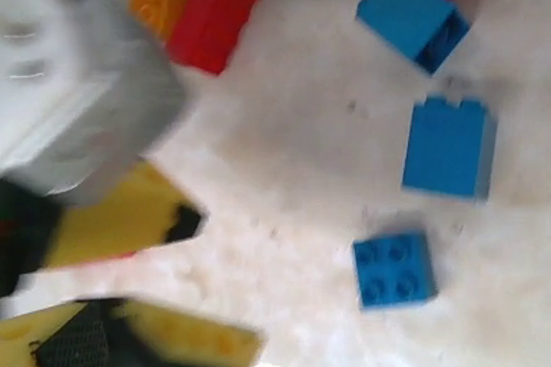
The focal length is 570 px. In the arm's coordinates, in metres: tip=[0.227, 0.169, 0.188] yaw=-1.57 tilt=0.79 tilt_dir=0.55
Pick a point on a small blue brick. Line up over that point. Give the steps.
Small blue brick: pixel (394, 270)
Spot straight below the gripper: (517, 270)
Gap right in the picture ≈ -0.050 m
Gap up in the picture ≈ 0.001 m
Picture right, in the arm's axes = (cos(yaw), sin(yaw)) = (cos(-1.57), sin(-1.57)) = (0.001, -1.000)
Picture up, in the arm's axes = (-sin(yaw), cos(yaw)) = (1.000, 0.001)
Move = gap right * picture right + gap up * picture up = -0.050 * (0.001, -1.000) + 0.001 * (1.000, 0.001) = (0.001, 0.050) m
Target = tip + move = (0.227, 0.169) + (0.001, 0.050) = (0.228, 0.219) m
Length of the move = sqrt(0.001^2 + 0.050^2) = 0.050 m
Lined up before the move (within 0.02 m)? 0.050 >= 0.02, so no
